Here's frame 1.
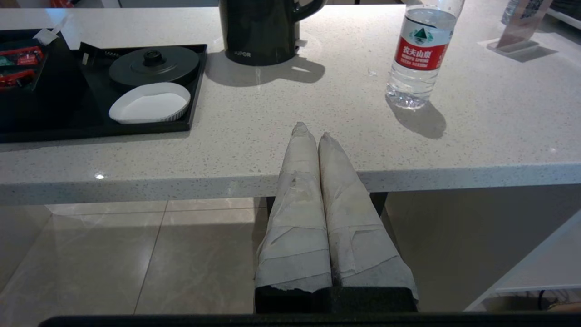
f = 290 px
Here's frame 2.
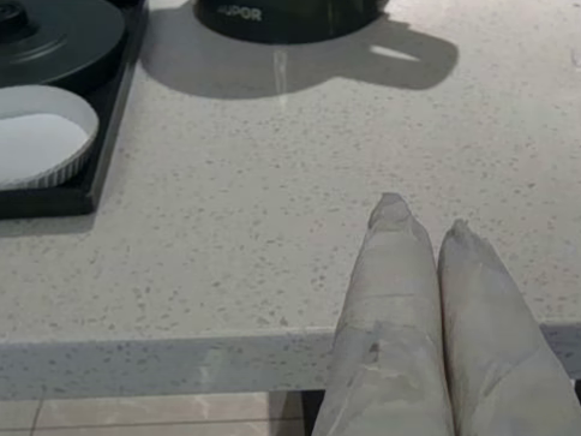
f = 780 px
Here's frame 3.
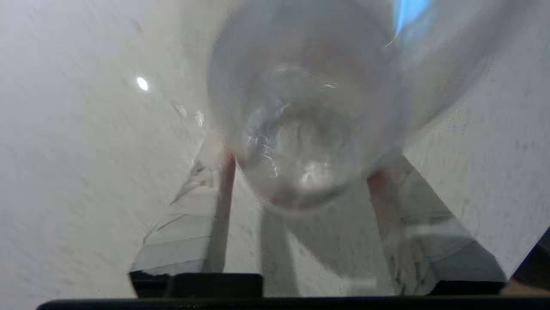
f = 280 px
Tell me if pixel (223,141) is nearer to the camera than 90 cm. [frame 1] yes
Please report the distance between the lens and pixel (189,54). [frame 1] 48 cm
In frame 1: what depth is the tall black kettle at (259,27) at 47 cm
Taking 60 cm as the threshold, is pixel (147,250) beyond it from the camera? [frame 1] yes
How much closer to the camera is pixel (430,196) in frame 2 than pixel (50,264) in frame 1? 78 cm
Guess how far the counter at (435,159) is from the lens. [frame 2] 41 cm
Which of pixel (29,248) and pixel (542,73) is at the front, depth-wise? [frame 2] pixel (29,248)
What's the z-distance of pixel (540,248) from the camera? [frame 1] 48 cm
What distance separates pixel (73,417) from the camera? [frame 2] 137 cm
